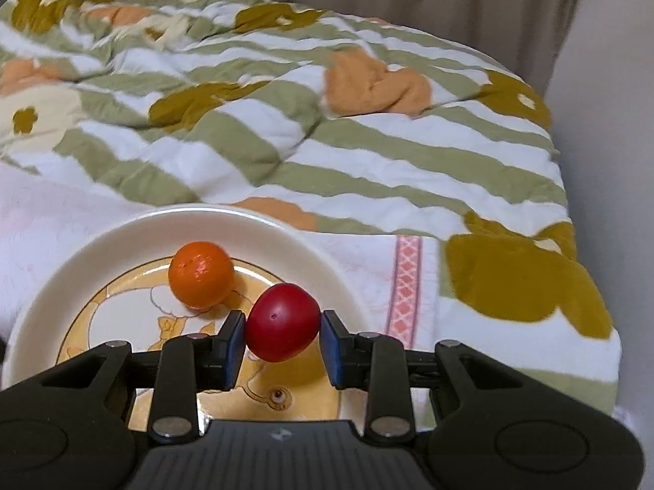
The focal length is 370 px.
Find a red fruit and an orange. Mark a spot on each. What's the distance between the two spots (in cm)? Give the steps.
Red fruit: pixel (284, 319), depth ≈ 13.5 cm
Orange: pixel (201, 269), depth ≈ 19.2 cm
Difference across the image ≈ 4.5 cm
Depth difference = 19.2 - 13.5 = 5.7 cm
Total distance = √(difference across the image² + depth difference²) = √(4.5² + 5.7²) = 7.3 cm
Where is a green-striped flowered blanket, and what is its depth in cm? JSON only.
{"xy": [201, 96], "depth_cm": 62.8}
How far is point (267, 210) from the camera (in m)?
0.471
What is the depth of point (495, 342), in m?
0.302
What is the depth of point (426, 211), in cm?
43.8
